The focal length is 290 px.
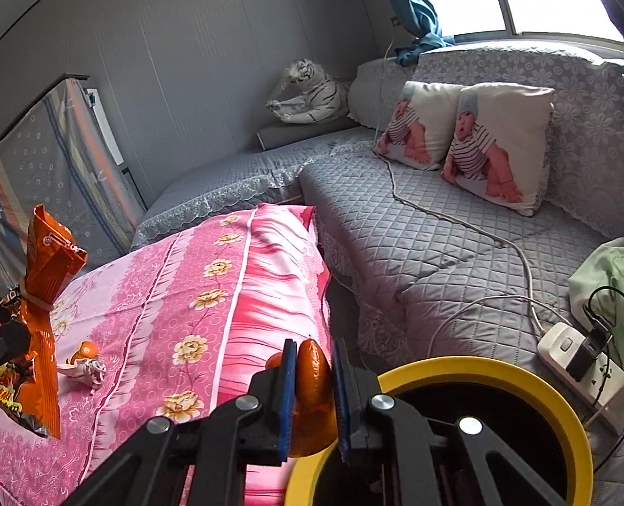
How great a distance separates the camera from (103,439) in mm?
217

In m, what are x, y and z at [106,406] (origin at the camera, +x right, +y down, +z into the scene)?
(-0.266, 0.191, 0.263)

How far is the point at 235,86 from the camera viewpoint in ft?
6.37

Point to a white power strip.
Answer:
(559, 349)

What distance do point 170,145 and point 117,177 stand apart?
1.768ft

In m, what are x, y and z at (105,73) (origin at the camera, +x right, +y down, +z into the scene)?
(-1.669, -1.502, 1.551)

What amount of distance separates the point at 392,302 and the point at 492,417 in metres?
0.34

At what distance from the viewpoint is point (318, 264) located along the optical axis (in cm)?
59.2

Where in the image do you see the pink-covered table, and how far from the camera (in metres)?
(202, 306), 0.374 metres

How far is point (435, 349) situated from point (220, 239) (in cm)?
43.0

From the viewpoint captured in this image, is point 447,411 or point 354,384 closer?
point 354,384

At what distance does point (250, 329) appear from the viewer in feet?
1.10

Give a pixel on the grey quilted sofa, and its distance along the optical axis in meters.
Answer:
[433, 240], 0.595 meters

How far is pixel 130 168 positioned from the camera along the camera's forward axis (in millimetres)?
2015

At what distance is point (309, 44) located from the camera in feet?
6.18

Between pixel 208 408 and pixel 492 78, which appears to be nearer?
pixel 208 408

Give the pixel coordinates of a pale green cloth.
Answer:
(621, 287)

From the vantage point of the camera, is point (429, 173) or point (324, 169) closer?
point (429, 173)

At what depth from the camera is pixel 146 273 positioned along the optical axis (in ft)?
1.73

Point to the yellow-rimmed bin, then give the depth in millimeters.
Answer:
[494, 372], 222 millimeters

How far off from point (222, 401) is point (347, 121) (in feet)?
6.79

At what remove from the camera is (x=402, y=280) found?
0.54 meters
